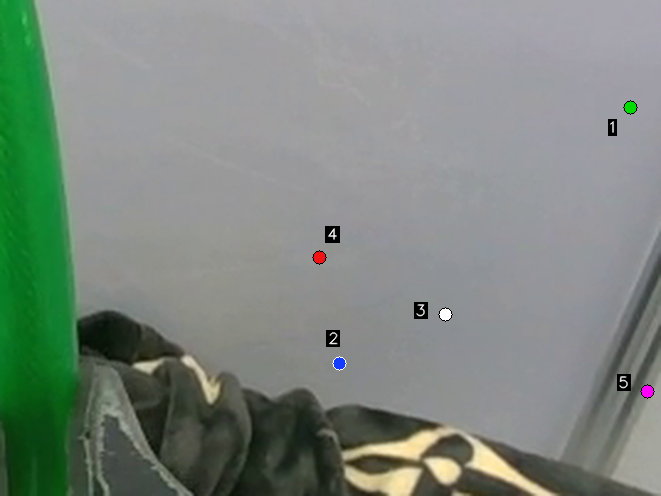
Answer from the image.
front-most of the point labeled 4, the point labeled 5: the point labeled 4
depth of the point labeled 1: 84.9 centimetres
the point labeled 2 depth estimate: 87.3 centimetres
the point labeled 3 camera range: 88.5 centimetres
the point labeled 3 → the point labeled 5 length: 19.0 centimetres
